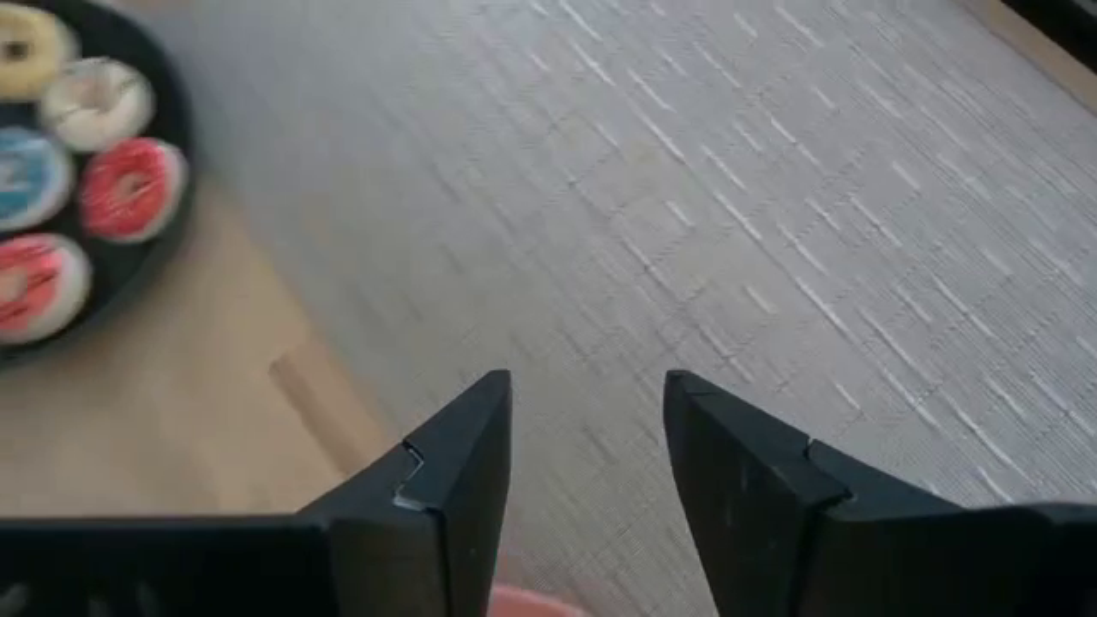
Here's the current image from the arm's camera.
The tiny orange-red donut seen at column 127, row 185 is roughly 44 millimetres across.
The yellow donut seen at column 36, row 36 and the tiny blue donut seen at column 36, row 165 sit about 67 millimetres from each other.
